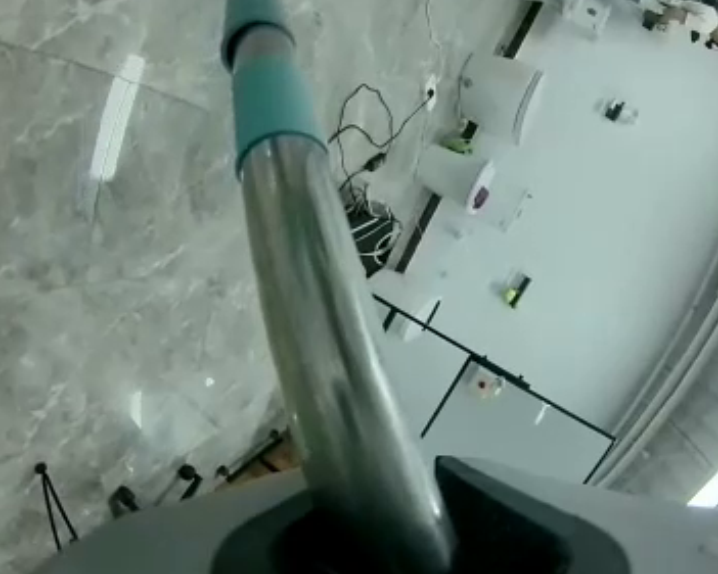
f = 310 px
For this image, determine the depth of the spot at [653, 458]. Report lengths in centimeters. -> approximately 160.4 centimeters
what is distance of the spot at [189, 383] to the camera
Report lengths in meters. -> approximately 1.008 meters
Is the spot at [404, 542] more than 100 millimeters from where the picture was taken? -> no
